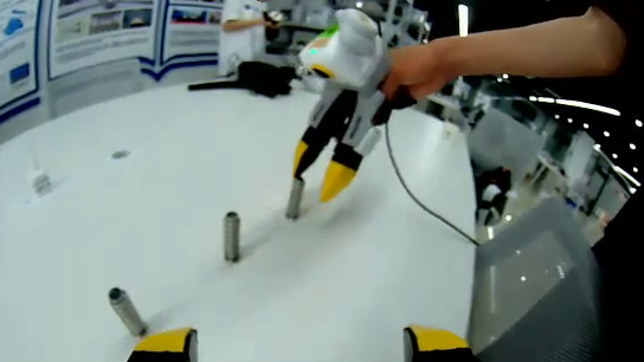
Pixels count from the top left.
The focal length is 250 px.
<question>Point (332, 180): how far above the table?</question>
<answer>About 2.9 inches.</answer>
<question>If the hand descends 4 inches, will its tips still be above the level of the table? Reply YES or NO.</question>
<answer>NO.</answer>
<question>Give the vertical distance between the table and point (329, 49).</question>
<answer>About 8.1 inches.</answer>
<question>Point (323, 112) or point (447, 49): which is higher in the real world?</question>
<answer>Point (447, 49).</answer>
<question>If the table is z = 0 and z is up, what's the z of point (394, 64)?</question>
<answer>About 8.2 inches.</answer>
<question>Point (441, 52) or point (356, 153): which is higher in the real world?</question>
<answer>Point (441, 52).</answer>
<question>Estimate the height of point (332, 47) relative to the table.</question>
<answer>About 8.2 inches.</answer>
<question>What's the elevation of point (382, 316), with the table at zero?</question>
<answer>About 0.0 inches.</answer>
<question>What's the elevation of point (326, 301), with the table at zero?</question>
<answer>About 0.0 inches.</answer>
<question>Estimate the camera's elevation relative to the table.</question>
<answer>About 8.0 inches.</answer>
